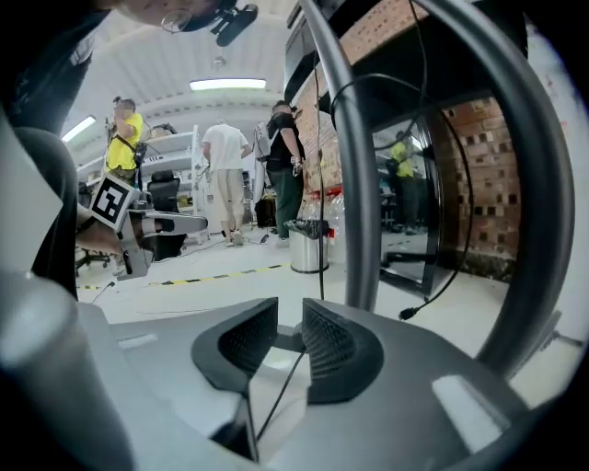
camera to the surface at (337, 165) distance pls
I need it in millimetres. 727 mm
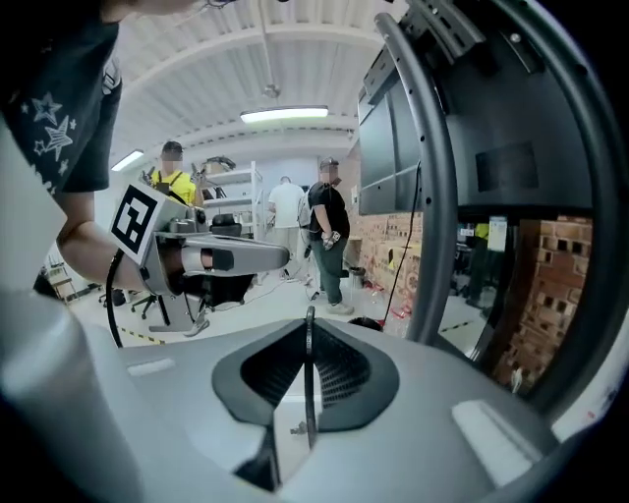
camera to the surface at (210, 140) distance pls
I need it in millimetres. 2069 mm
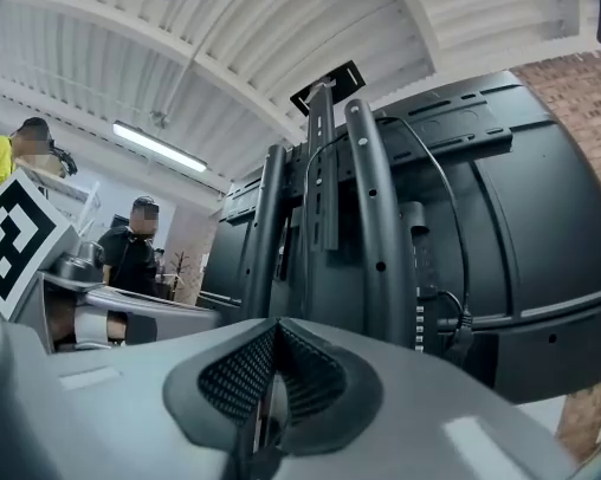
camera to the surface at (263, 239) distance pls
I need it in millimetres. 302 mm
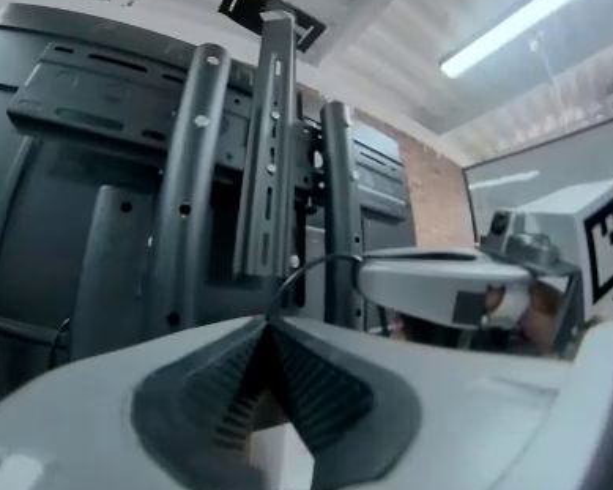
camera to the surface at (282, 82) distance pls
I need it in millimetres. 316 mm
